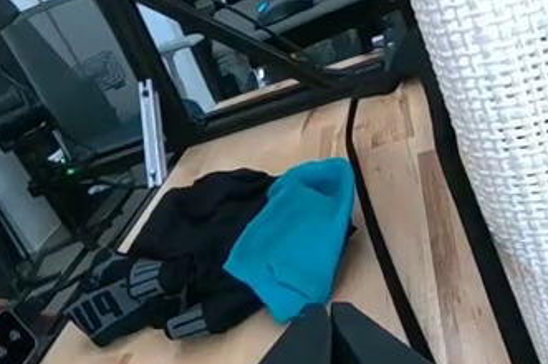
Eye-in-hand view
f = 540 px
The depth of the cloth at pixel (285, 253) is 37.9cm.
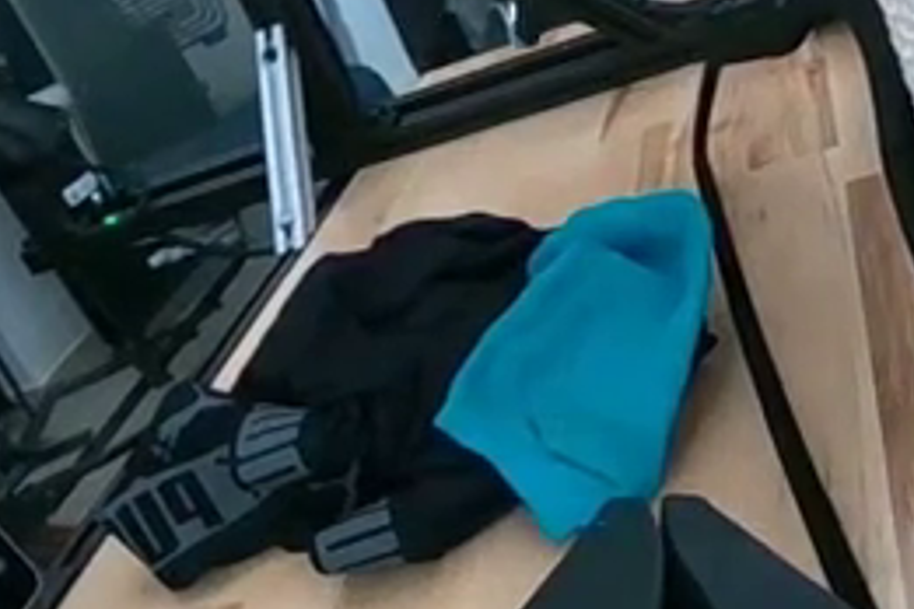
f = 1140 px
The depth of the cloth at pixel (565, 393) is 37.9cm.
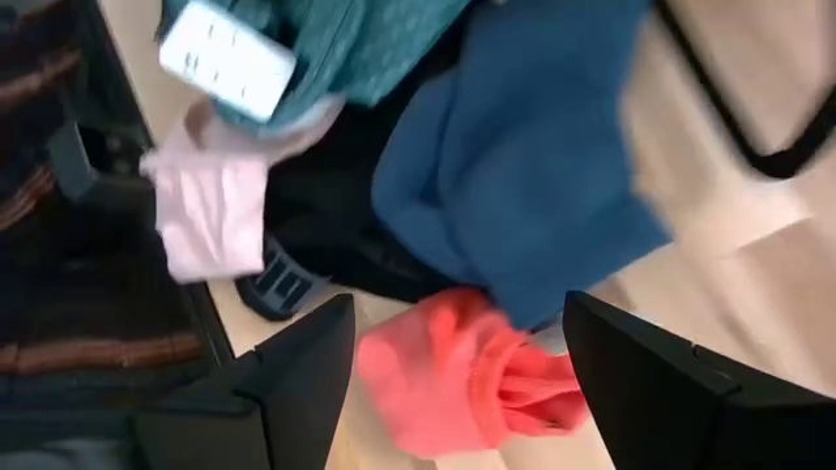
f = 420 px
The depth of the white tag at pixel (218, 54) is 19.3cm.
